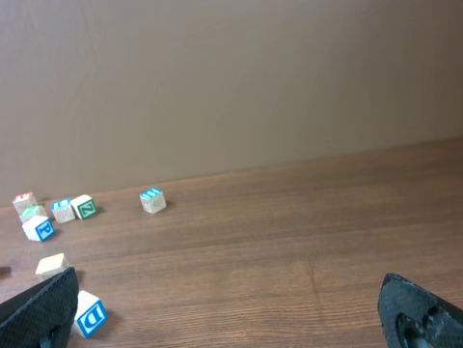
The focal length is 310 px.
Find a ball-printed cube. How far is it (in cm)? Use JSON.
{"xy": [40, 230], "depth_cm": 50.1}
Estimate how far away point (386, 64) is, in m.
0.558
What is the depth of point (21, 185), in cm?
64.3
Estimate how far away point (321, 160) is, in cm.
61.3
